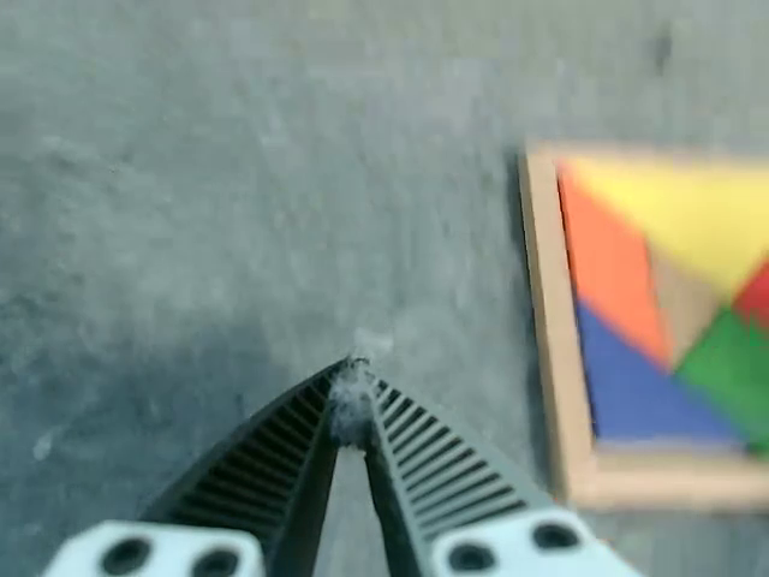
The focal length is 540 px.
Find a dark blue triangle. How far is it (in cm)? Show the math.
Position in the image: (639, 402)
Edge pixels: (606, 440), (662, 370)
Size in the image = √((662 − 606)² + (440 − 370)²) = 90 px
Real size ≈ 2.7 cm
Depth = focal length × real size ÷ size in the image = 540 × 2.7 ÷ 90 = 16.2 cm
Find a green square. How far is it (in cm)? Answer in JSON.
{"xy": [727, 366], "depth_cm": 16.0}
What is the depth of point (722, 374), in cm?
15.9
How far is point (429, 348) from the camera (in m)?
0.166
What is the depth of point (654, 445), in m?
0.153
